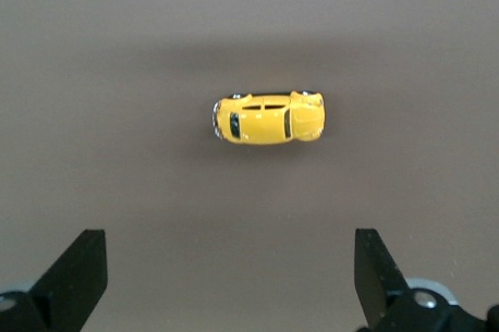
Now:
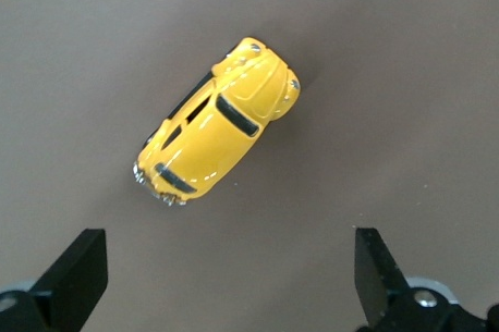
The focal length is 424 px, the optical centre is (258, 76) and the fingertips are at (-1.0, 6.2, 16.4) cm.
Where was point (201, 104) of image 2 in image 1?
[276, 105]
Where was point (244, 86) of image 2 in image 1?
[301, 114]
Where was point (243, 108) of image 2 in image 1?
[292, 123]
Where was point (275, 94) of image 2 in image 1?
[309, 129]
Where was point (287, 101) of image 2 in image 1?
[311, 136]
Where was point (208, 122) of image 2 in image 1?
[274, 116]
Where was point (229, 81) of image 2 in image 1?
[297, 106]
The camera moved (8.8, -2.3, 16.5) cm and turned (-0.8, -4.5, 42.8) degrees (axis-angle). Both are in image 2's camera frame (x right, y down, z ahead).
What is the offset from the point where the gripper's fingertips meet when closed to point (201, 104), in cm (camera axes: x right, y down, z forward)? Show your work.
Same point in image 1: (276, 105)
Lens distortion: small
Without the rotation = (276, 105) rotated by (0.8, 4.5, -42.8) degrees = (319, 68)
Disparity in x = 319 − 201 = 118 px
Pixels from centre = 319 − 258 = 61 px
Depth = (focal length × move right − pixels from centre × move ahead) ÷ disparity = (424 × 8.8 − 61 × 16.5) ÷ 118 = (3731.2 − 1006.5) ÷ 118 = 2724.7 ÷ 118 = 23.1 cm
Right of the camera = (x − centre x) × depth ÷ focal length = (201 − 258) × 23.1 ÷ 424 = -3.1 cm
Down from the camera = (y − centre y) × depth ÷ focal length = (104 − 76) × 23.1 ÷ 424 = 1.5 cm
Offset = (right, down, depth) − fingertips = (-3.1, 1.5, 23.1) − (-1.0, 6.2, 16.4) = (-2.1, -4.7, 6.7) cm
Is that point where the fingertips would close? no
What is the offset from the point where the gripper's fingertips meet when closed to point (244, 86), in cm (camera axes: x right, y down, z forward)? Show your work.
Same point in image 1: (301, 114)
Lens distortion: small
Without the rotation = (301, 114) rotated by (0.8, 4.5, -42.8) degrees = (344, 57)
Disparity in x = 344 − 244 = 100 px
Pixels from centre = 344 − 258 = 86 px
Depth = (focal length × move right − pixels from centre × move ahead) ÷ disparity = (424 × 8.8 − 86 × 16.5) ÷ 100 = (3731.2 − 1419) ÷ 100 = 2312.2 ÷ 100 = 23.1 cm
Right of the camera = (x − centre x) × depth ÷ focal length = (244 − 258) × 23.1 ÷ 424 = -0.8 cm
Down from the camera = (y − centre y) × depth ÷ focal length = (86 − 76) × 23.1 ÷ 424 = 0.5 cm
Offset = (right, down, depth) − fingertips = (-0.8, 0.5, 23.1) − (-1.0, 6.2, 16.4) = (0.2, -5.7, 6.7) cm
Is that point where the fingertips would close? no
